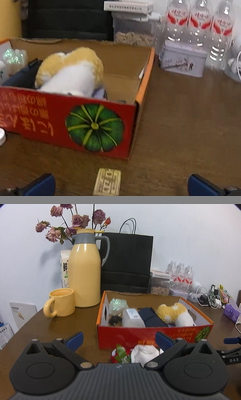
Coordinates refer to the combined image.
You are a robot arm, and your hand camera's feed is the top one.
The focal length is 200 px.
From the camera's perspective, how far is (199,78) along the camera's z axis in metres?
0.474

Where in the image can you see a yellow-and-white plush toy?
[69,71]

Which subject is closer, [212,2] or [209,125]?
[209,125]

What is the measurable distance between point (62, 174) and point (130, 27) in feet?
1.271

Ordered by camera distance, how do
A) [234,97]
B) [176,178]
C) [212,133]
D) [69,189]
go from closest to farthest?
[69,189] → [176,178] → [212,133] → [234,97]

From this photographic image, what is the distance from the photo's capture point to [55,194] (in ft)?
0.555

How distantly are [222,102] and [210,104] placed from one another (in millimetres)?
41

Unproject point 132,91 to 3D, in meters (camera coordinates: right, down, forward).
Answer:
(0.022, -0.012, 0.367)

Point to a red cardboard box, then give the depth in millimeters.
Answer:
(33, 109), 204 millimeters

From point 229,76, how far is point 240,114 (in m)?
0.222

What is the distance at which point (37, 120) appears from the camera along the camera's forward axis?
0.690ft

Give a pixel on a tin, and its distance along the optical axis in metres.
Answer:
(182, 59), 0.467 metres

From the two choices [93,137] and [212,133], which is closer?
[93,137]

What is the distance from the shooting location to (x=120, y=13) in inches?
17.77

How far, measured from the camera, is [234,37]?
509 millimetres

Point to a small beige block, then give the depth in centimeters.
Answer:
(106, 185), 16.9 centimeters

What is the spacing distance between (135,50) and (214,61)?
0.934ft

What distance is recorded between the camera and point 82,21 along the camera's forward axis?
0.514 metres

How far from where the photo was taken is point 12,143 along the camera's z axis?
22.0 cm

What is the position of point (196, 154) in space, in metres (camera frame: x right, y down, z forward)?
(0.093, 0.067, 0.233)

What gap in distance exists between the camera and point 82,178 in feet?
0.622
